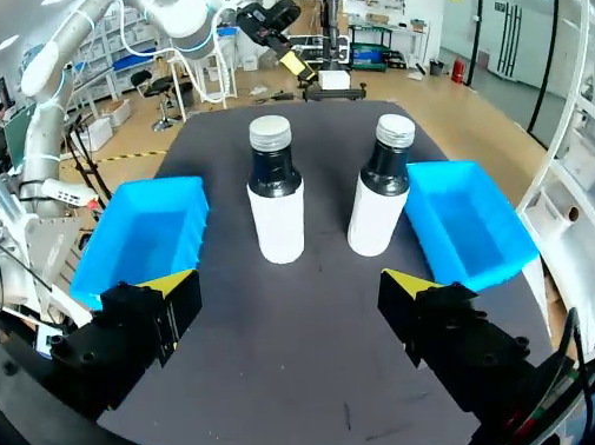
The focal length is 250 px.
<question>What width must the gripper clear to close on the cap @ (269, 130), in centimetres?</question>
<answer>The cap @ (269, 130): about 3.6 cm.</answer>
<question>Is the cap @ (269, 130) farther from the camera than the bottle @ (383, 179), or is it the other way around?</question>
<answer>Looks like the bottle.</answer>
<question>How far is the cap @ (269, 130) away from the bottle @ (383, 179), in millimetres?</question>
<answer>~132 mm</answer>
